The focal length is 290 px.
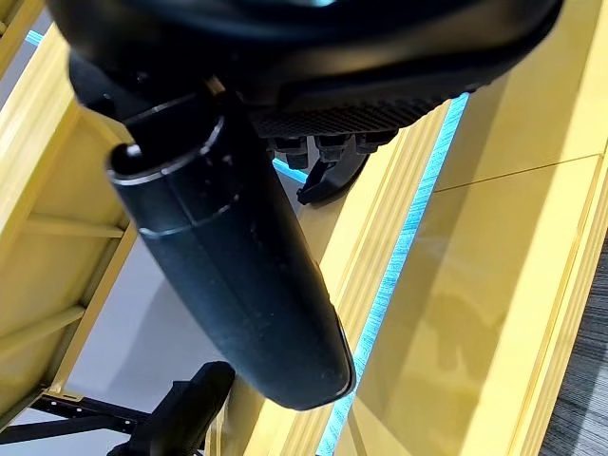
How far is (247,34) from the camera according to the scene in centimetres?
4.0

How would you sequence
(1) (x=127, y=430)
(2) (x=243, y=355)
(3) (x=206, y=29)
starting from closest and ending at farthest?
(3) (x=206, y=29) → (2) (x=243, y=355) → (1) (x=127, y=430)

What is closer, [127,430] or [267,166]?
[267,166]

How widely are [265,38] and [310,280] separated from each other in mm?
49

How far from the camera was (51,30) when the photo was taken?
24.5cm

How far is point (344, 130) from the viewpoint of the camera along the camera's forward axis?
0.072 metres

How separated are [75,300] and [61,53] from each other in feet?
2.043

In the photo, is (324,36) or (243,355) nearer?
(324,36)

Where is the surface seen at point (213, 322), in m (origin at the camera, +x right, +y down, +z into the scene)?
(-0.020, 0.019, 0.063)

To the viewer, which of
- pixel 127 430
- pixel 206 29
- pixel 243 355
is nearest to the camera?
pixel 206 29

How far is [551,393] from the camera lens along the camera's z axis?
354mm

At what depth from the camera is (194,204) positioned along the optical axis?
5.1 centimetres

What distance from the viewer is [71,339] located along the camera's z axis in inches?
26.98

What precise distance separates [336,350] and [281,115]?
6.3 cm

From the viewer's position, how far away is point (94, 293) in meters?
0.696

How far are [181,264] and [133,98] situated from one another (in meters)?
0.029

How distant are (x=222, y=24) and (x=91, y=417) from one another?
0.870 m

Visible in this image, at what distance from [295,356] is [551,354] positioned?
1.476ft

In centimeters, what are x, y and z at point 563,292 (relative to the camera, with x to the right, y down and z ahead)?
(35.1, 7.5, 38.6)

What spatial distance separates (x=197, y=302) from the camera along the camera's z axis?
6.1cm

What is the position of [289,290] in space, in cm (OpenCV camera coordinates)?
(-0.3, 1.2, 6.4)

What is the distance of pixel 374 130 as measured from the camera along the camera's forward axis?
75 mm

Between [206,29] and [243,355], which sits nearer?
[206,29]
